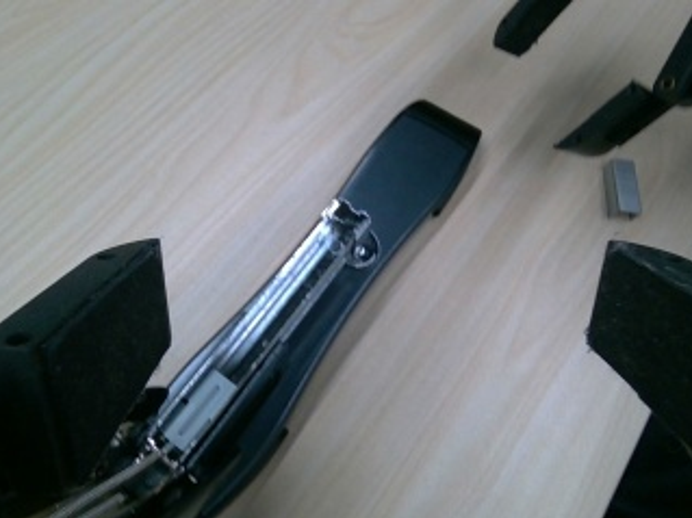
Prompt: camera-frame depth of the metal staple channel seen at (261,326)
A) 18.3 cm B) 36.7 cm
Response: A

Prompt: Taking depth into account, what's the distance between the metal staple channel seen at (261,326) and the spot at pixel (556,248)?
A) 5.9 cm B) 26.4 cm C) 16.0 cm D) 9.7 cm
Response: C

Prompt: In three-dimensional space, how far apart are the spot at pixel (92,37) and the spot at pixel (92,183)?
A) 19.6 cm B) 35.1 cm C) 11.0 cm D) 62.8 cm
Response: C

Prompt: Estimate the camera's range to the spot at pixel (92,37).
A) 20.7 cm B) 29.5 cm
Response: B

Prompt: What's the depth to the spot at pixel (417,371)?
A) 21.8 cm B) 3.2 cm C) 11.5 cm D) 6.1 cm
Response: A

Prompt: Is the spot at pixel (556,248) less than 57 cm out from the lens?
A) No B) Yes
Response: B

